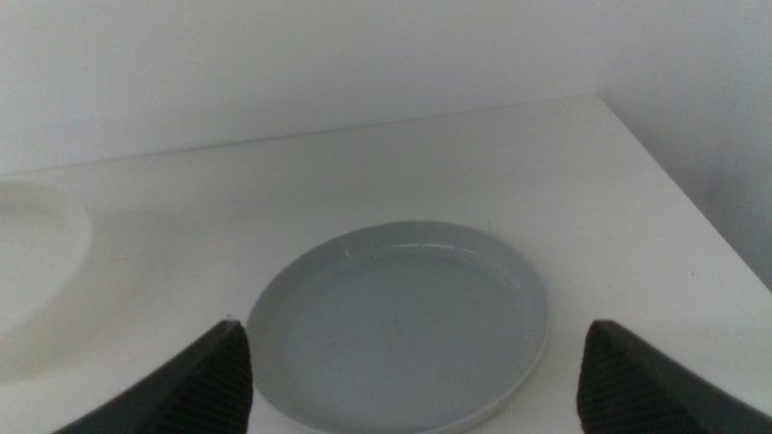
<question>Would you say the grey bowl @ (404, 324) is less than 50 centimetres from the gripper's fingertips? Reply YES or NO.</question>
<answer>YES.</answer>
